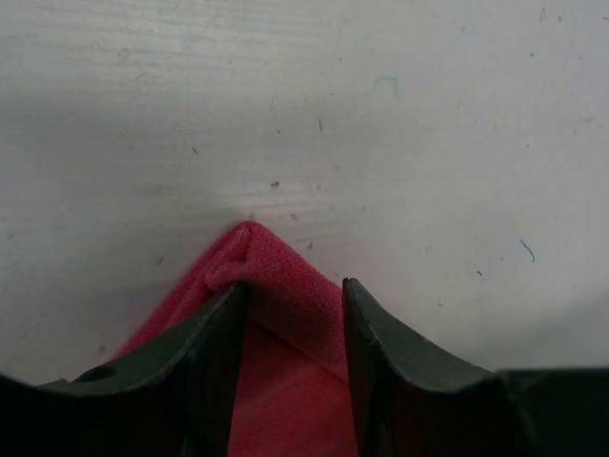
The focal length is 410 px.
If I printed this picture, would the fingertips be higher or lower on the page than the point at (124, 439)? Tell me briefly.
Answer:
In the picture, the fingertips appear higher than the point at (124, 439).
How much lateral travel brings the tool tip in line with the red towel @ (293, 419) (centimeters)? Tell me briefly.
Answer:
From here, 0.3 cm left.
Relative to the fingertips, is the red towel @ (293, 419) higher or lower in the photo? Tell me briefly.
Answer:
The red towel @ (293, 419) is lower in the photo.
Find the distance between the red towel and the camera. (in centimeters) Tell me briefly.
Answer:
18.1 cm.
